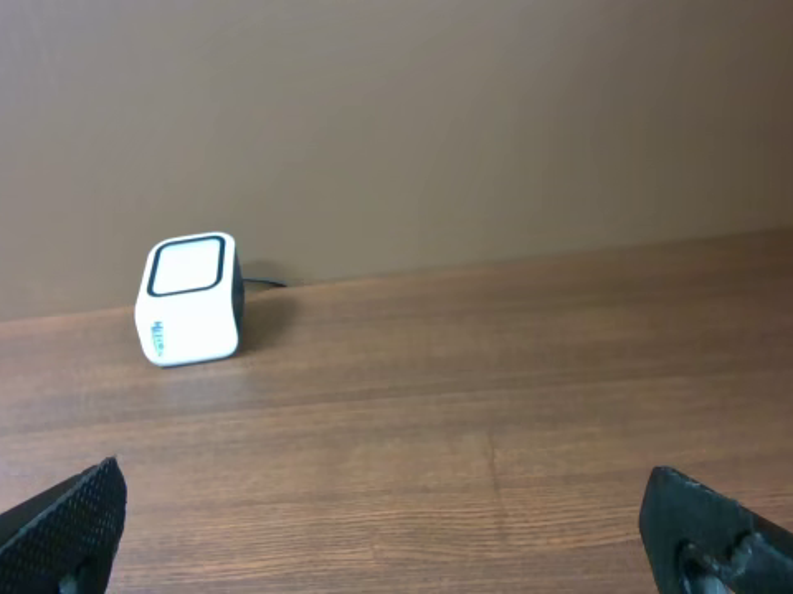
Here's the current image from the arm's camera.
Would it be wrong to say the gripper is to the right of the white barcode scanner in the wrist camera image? no
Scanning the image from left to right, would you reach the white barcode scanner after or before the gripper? before
